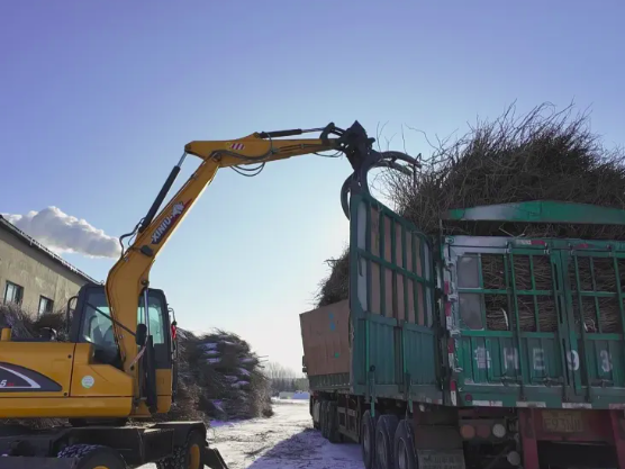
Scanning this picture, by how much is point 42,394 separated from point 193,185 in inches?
127

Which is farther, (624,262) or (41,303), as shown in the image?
(41,303)

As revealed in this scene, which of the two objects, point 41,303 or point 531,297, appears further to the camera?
point 41,303

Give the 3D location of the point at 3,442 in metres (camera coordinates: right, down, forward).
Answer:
(-3.36, 2.27, 5.85)

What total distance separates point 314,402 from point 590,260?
420 inches

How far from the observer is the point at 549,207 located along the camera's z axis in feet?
22.1

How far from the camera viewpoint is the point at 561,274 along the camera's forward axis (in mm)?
6464

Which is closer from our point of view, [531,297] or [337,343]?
[531,297]

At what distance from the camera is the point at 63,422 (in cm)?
818

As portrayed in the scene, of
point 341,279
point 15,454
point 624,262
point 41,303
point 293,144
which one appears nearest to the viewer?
point 15,454

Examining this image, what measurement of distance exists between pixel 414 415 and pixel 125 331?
3599 mm

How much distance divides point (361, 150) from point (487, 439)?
4.00m

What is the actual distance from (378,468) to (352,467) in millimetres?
1378

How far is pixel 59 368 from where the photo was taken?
5.89m

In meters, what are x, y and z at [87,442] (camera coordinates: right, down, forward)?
(-2.50, 2.31, 6.00)

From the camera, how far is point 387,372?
230 inches

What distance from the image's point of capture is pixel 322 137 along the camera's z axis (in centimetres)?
804

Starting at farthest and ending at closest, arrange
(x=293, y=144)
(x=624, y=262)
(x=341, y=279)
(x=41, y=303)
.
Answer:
(x=41, y=303) > (x=341, y=279) > (x=293, y=144) > (x=624, y=262)

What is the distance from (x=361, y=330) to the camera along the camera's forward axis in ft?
17.7

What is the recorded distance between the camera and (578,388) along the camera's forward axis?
612 cm

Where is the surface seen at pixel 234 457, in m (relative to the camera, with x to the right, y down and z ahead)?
(-1.50, 4.26, 10.51)

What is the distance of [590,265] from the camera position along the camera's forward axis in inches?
258

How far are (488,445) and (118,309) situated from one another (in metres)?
4.71
